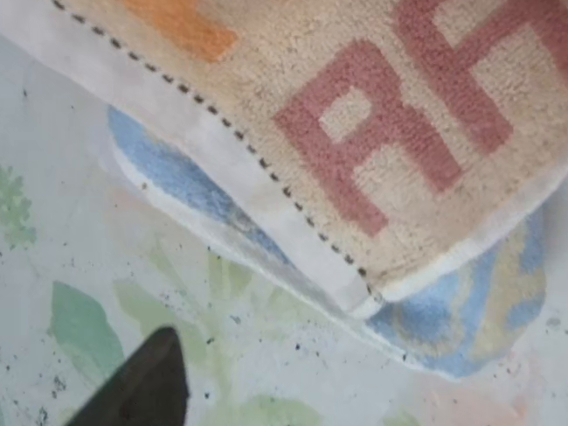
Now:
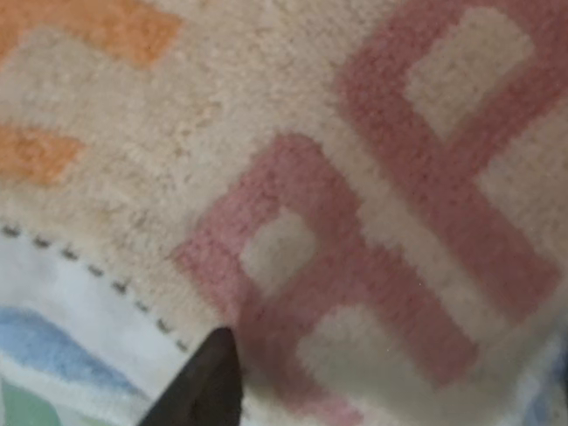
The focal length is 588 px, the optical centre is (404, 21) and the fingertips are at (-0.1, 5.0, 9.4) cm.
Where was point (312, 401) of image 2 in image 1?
[356, 210]
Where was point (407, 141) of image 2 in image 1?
[432, 47]
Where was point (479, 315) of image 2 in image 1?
[465, 150]
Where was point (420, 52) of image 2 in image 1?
out of view
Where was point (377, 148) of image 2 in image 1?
[413, 51]
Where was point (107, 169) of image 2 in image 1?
[246, 55]
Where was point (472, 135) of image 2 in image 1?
[469, 45]
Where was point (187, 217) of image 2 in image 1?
[288, 92]
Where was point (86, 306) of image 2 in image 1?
[215, 147]
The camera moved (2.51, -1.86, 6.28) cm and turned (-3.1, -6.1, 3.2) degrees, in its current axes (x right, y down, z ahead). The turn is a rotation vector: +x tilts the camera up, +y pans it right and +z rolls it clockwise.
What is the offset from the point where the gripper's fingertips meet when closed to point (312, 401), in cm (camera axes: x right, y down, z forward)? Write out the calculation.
In image 1: (356, 210)
Lens distortion: small
Without the rotation = (356, 210) rotated by (3.1, 6.1, -3.2) degrees = (429, 176)
Disparity in y = 176 − 401 = -225 px
Pixels from centre = 176 − 21 = 155 px
Depth = (focal length × move down − pixels from centre × move ahead) ÷ disparity = (588 × (-1.86) − 155 × 6.28) ÷ (-225) = (-1093.68 − 973.4) ÷ (-225) = -2067.08 ÷ (-225) = 9.2 cm
Right of the camera ≈ -1.4 cm
Down from the camera ≈ 5.5 cm
Offset = (right, down, depth) − fingertips = (-1.4, 5.5, 9.2) − (-0.1, 5.0, 9.4) = (-1.3, 0.5, -0.2) cm
If I closed now, would that point be between the fingertips? yes
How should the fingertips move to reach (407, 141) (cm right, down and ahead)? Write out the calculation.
In image 1: (432, 47)
Lens distortion: small
Without the rotation = (432, 47) rotated by (3.1, 6.1, -3.2) degrees = (496, 12)
Disparity in y = 12 − 141 = -129 px
Pixels from centre = 12 − 21 = -9 px
Depth = (focal length × move down − pixels from centre × move ahead) ÷ disparity = (588 × (-1.86) − (-9) × 6.28) ÷ (-129) = (-1093.68 − (-56.52)) ÷ (-129) = -1037.16 ÷ (-129) = 8.0 cm
Right of the camera = (x − centre x) × depth ÷ focal length = (407 − 404) × 8.0 ÷ 588 = 0.0 cm
Down from the camera = (y − centre y) × depth ÷ focal length = (141 − 21) × 8.0 ÷ 588 = 1.6 cm
Offset = (right, down, depth) − fingertips = (0.0, 1.6, 8.0) − (-0.1, 5.0, 9.4) = (0.1, -3.4, -1.4) cm
If I closed now, would that point be between the fingertips? no
